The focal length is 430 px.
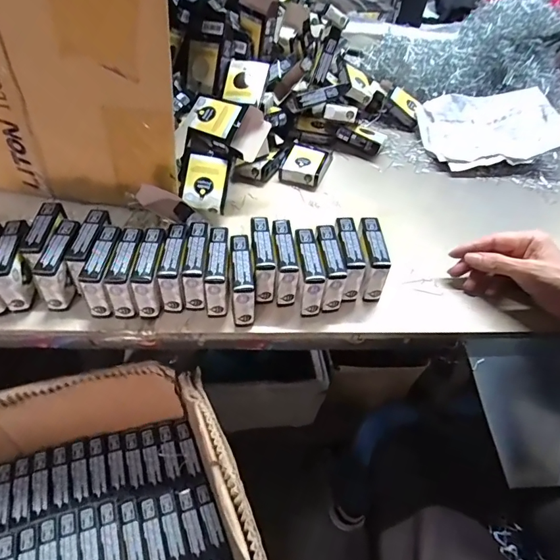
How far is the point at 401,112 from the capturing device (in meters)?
0.693

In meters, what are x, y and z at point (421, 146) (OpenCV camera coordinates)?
(0.217, -0.206, 0.672)

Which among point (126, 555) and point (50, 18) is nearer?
point (50, 18)

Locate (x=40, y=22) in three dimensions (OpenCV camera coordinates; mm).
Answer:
(-209, -225, 360)

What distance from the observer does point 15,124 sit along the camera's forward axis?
0.436 m

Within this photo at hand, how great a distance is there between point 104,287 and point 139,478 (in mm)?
228

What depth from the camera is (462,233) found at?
2.024 ft

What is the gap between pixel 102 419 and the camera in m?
0.484

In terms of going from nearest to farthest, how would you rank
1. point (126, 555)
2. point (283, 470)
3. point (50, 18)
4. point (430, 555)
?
point (50, 18) → point (126, 555) → point (430, 555) → point (283, 470)

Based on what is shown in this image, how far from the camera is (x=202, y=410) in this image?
1.350 ft

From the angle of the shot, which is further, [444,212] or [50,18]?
[444,212]

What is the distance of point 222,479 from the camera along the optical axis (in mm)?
381

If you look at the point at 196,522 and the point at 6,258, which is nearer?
the point at 6,258

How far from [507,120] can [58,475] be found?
776 mm

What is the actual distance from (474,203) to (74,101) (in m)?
0.526

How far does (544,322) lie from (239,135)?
38.7cm

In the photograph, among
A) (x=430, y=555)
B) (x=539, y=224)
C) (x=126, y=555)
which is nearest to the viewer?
(x=126, y=555)

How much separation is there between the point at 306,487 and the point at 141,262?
77.5 cm

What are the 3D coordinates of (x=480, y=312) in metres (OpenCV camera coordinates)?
(0.208, 0.033, 0.464)

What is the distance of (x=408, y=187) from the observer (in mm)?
627

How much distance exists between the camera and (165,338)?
41.2 centimetres

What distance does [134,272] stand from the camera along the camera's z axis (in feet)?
1.257

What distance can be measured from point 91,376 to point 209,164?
26.4 cm
